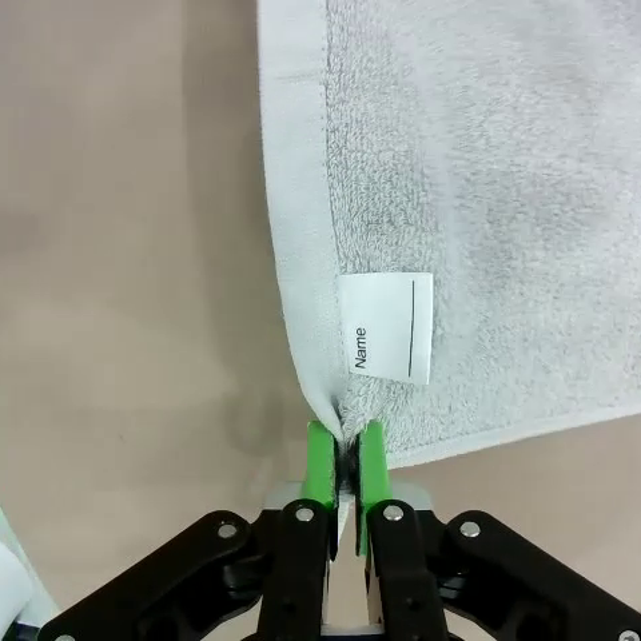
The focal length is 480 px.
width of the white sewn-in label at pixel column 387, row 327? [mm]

about 30 mm

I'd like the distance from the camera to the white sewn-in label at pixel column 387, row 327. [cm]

about 15 cm

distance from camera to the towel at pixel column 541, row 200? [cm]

about 14 cm

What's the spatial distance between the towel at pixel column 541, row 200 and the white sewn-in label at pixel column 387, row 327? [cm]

about 7 cm

